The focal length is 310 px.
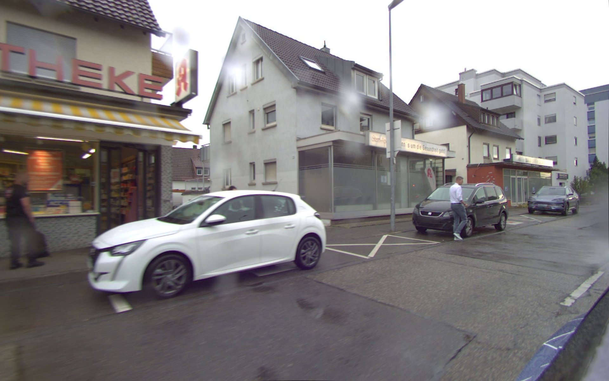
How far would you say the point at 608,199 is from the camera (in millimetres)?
32126

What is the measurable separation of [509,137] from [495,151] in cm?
343

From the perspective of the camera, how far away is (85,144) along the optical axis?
7235mm

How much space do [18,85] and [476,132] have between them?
28.2m

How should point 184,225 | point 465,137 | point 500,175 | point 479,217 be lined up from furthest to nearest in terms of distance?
point 465,137 → point 500,175 → point 479,217 → point 184,225

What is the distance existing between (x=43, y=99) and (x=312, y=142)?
8863 mm

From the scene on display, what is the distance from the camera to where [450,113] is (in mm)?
26248

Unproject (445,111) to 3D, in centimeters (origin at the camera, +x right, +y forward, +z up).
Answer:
(1226, 2664, 611)

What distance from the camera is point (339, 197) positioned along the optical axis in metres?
12.5

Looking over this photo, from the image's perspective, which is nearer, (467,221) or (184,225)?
(184,225)

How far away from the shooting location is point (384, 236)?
9.73m

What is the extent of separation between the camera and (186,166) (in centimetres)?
4358

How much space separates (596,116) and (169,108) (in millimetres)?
82803

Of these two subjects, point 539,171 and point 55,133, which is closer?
point 55,133

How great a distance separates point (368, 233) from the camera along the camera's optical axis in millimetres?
10146

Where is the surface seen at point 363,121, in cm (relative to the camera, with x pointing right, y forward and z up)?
(383, 1910, 379)

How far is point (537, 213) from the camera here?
17885 millimetres

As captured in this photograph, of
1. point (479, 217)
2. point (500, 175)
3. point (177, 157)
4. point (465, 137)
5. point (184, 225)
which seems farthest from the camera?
point (177, 157)

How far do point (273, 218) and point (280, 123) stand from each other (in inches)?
398

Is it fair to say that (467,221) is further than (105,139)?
Yes

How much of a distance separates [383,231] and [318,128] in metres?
6.19

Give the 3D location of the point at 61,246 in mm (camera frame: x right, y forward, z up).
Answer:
(-5276, 6942, -1272)

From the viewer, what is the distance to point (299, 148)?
13.8m
